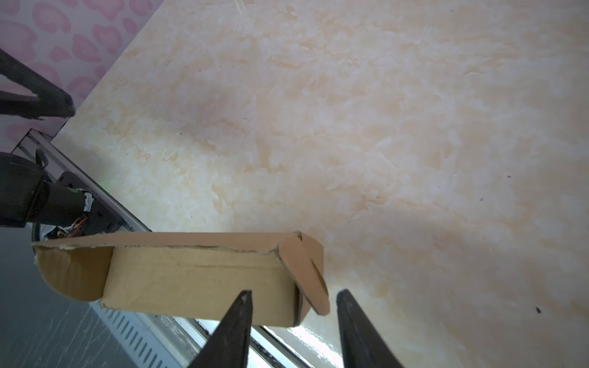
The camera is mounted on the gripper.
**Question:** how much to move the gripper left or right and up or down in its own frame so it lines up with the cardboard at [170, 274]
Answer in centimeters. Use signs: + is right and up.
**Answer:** -8.7, -3.1

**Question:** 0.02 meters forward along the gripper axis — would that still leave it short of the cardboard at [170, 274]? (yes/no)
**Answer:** yes

